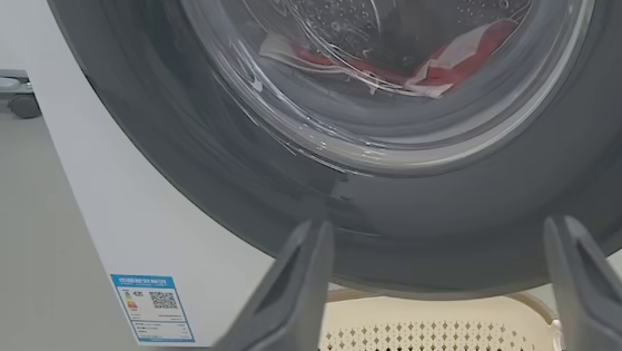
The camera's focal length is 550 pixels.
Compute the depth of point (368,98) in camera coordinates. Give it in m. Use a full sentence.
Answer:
From the lens, point (368,98) is about 0.44 meters away.
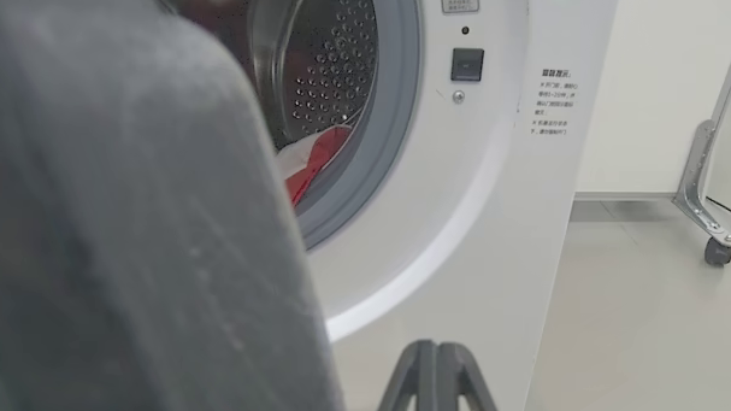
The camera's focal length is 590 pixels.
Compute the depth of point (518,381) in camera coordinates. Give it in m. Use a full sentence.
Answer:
From the lens, point (518,381) is about 0.51 meters away.
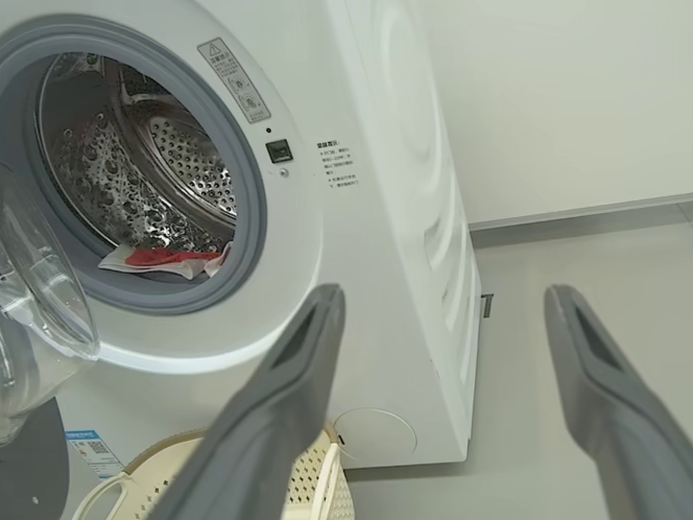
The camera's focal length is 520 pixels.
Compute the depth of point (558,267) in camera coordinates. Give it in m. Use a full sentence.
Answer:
From the lens, point (558,267) is about 0.99 meters away.
